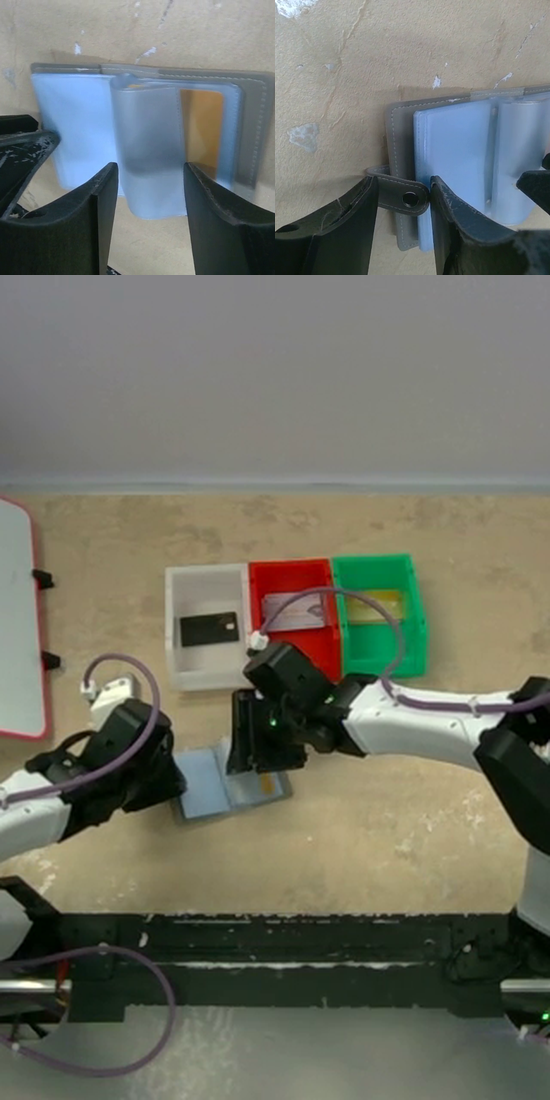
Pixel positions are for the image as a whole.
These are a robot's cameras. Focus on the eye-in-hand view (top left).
By how much, and which way, is the gold-yellow credit card near (200, 120) off to the side of the gripper? Reply in plain English.
The left-right offset of the gold-yellow credit card near (200, 120) with respect to the end effector is 2.8 cm right.
In the approach direction, what's the distance between the fingertips and the gold-yellow credit card near (200, 120)? Reply in plain English.
The axial distance from the jaws to the gold-yellow credit card near (200, 120) is 1.5 cm.
